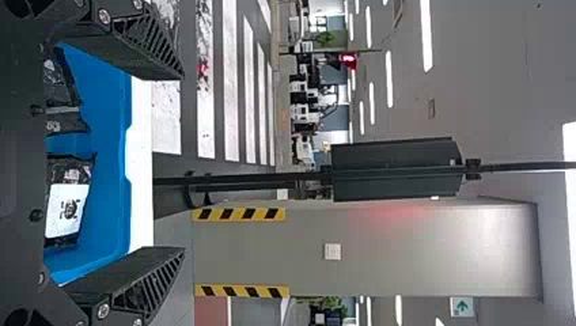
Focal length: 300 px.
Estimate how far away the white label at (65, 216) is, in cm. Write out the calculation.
Real span ≈ 6.5 cm
Edges: (64, 235), (69, 185)
Span in the image = √((69 - 64)² + (235 - 185)²) = 50 px
Distance = focal length × real span / span in the image = 300 × 6.5 / 50 = 39.0 cm
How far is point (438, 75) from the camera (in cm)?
386.4
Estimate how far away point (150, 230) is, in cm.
61.9
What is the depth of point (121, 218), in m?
0.43
